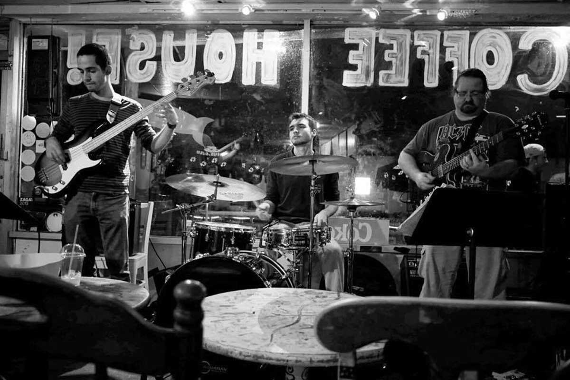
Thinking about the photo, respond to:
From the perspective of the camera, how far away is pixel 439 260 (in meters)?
3.23

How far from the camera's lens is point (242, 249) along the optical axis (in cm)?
352

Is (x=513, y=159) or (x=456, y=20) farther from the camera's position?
(x=456, y=20)

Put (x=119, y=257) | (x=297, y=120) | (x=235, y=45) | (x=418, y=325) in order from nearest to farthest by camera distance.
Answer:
(x=418, y=325) < (x=119, y=257) < (x=297, y=120) < (x=235, y=45)

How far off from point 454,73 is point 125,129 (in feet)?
11.4

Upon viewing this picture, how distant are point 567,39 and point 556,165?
1348mm

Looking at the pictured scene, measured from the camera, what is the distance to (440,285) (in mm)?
3230

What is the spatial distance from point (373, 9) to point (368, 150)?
58.3 inches

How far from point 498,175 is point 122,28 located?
14.3 ft

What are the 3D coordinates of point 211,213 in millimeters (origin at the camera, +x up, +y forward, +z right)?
(-268, 5137, -827)

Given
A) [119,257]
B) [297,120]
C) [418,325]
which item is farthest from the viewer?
[297,120]

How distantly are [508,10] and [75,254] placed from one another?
4.82 metres

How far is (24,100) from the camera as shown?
5.33m

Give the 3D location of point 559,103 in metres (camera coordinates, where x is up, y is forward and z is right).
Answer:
(0.91, 4.83, 2.89)

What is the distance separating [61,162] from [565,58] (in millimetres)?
4989

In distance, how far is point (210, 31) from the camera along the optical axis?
5.24 metres

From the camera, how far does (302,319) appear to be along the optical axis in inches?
59.6

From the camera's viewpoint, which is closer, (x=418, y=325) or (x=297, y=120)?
(x=418, y=325)

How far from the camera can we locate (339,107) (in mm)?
5105

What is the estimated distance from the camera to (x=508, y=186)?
157 inches

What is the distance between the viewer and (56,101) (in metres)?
5.30

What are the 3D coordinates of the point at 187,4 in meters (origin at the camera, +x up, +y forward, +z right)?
(1.99, 4.91, -1.04)

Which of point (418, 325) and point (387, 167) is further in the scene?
point (387, 167)
